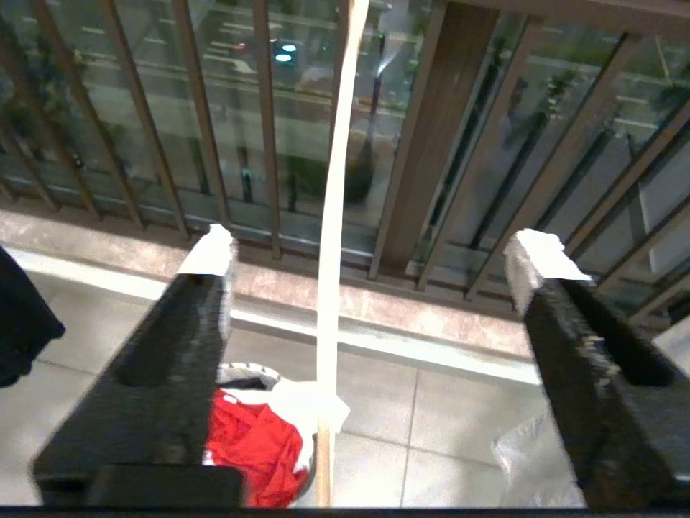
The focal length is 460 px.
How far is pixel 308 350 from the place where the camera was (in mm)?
1430

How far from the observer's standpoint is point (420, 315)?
122.0 cm

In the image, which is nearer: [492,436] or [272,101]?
[272,101]

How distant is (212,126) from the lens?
0.92 m

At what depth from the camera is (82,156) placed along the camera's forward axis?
1.10 metres

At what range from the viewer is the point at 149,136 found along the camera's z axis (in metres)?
0.96

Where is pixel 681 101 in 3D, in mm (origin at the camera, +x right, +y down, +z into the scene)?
(476, -222, 669)

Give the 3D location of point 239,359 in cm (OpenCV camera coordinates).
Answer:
(-31.9, 30.1, 141.1)

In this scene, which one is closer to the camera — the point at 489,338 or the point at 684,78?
the point at 684,78

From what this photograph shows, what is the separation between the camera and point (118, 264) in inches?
49.07

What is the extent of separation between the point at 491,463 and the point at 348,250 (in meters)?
0.71

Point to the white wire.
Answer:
[335, 216]

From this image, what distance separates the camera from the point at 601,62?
2.115 ft

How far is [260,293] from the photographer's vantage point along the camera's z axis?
4.046ft

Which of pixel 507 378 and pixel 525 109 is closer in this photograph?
pixel 525 109

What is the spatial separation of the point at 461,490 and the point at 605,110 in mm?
1022

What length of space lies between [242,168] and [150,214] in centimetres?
38.2

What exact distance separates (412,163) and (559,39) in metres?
0.32
